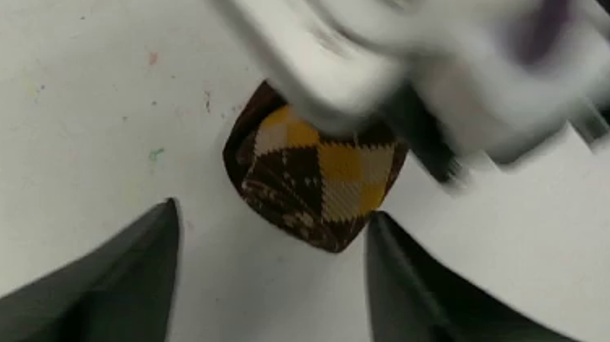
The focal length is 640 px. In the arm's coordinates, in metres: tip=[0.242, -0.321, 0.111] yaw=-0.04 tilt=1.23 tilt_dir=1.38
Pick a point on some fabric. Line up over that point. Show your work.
Fabric: pixel (317, 183)
Going straight down, the gripper lands at: (272, 222)
Offset right in the image ≈ 0.033 m
Offset up in the image ≈ 0.025 m
Image right, in the arm's axes = (cos(yaw), sin(yaw)) = (cos(-0.04), sin(-0.04)) = (0.999, -0.040)
Image up, in the arm's axes = (-sin(yaw), cos(yaw)) = (0.040, 0.999)
Move = offset right × image right + offset up × image up = 0.033 × (0.999, -0.040) + 0.025 × (0.040, 0.999) = (0.034, 0.024) m
New position = tip + move = (0.242, -0.321) + (0.034, 0.024) = (0.276, -0.297) m
Length of the move = √(0.034² + 0.024²) = 0.042 m
Lined up before the move (within 0.02 m)? 0.042 ≥ 0.02, so no
